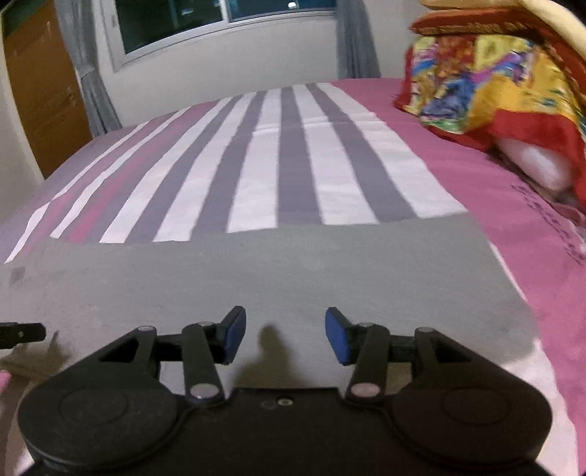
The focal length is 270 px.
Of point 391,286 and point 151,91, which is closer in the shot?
point 391,286

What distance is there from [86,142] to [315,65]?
1929mm

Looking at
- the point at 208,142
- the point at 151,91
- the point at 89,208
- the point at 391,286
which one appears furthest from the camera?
the point at 151,91

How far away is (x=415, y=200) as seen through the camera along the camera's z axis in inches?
11.15

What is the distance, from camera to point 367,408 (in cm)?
5.2

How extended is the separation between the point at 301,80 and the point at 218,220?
174.5 cm

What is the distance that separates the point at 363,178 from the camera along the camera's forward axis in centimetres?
33.1

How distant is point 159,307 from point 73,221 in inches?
13.21

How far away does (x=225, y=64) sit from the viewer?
152.9cm

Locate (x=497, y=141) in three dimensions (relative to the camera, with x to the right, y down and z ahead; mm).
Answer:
(352, -186, 335)

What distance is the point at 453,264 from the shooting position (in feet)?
0.662

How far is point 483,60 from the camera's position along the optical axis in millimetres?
312

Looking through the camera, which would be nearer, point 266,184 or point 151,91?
point 266,184

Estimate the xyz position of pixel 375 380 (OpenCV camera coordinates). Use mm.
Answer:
(22, 32, 62)

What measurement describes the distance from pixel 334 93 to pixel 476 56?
524mm

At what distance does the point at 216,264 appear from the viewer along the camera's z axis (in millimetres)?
246

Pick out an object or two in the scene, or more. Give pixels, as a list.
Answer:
- window (219, 18)

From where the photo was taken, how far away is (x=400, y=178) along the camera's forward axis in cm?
32.3
